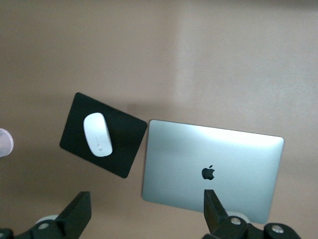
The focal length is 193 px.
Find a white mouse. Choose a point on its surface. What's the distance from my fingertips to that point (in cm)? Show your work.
Where the fingertips would meet: pixel (148, 194), depth: about 16.4 cm
White mouse: pixel (97, 135), depth: about 47.4 cm
Forward = object depth - fingertip depth = 47.4 - 16.4 = 31.0 cm
Right of the fingertips: about -14.6 cm
Down from the fingertips: about -2.9 cm
Distance = sqrt(forward^2 + right^2 + down^2) = sqrt(31.0^2 + (-14.6)^2 + (-2.9)^2) = 34.4 cm
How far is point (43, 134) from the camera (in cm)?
52.7
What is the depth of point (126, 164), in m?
0.496
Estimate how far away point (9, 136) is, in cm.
54.1
